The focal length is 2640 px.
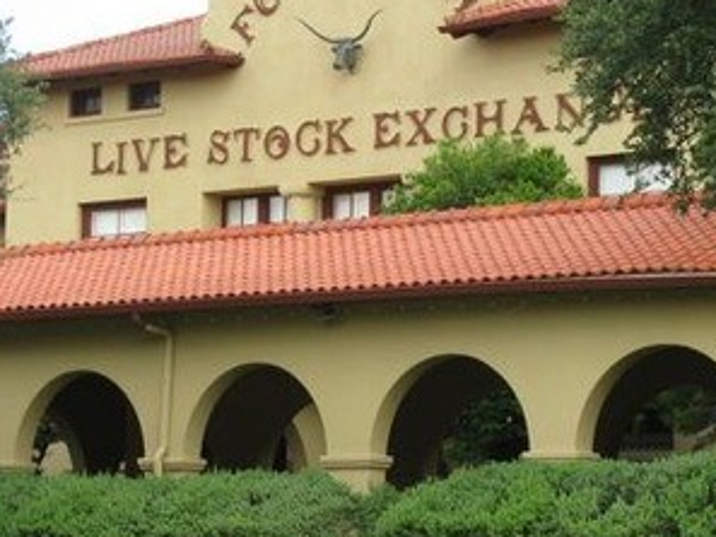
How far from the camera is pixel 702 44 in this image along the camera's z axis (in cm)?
2017

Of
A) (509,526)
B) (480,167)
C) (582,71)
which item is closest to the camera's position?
(582,71)

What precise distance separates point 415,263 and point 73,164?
1693 cm

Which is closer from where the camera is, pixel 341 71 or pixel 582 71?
pixel 582 71

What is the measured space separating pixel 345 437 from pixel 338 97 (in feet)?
43.5

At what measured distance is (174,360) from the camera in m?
33.5

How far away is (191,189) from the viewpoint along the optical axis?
45.9 m

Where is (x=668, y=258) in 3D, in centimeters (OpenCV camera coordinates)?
(346, -11, 2948)

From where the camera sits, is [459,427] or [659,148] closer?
[659,148]

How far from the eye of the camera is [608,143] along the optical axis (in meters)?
41.3

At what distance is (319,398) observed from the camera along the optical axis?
32246 millimetres

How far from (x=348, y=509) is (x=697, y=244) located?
4909mm

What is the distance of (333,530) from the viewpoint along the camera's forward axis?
29.0 metres

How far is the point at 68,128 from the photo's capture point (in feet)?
156

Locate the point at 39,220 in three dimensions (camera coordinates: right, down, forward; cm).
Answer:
(-579, -88, 4801)

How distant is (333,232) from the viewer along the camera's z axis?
33.8 meters

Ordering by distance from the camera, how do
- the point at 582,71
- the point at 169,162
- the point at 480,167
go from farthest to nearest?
the point at 169,162 → the point at 480,167 → the point at 582,71

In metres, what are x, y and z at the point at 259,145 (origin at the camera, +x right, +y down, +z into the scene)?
(-1.69, -2.10, 45.17)

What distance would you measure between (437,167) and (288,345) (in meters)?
6.96

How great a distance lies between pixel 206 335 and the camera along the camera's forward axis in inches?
1313

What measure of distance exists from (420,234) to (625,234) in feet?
10.2

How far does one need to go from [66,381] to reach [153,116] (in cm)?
1251

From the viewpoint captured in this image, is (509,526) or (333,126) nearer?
(509,526)
